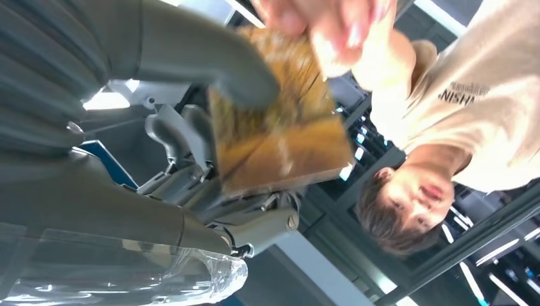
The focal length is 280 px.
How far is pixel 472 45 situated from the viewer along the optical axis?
0.596 m

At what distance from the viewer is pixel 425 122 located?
65.3 centimetres

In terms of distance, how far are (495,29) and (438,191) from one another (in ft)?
1.184

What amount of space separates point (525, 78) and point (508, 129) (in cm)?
10.8

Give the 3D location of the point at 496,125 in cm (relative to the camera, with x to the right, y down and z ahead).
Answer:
(49.5, -6.7, 59.1)

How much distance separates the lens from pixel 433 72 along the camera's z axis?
63.4 centimetres

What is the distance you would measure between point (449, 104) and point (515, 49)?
0.152 m

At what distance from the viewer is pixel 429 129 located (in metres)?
0.652

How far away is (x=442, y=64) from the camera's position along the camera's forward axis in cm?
62.5

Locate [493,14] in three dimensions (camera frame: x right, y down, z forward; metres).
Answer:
(0.473, -0.299, 0.572)

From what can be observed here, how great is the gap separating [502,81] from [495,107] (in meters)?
0.055

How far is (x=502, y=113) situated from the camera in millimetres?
585

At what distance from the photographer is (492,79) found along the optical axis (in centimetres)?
58.4

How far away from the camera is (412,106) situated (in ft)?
2.171

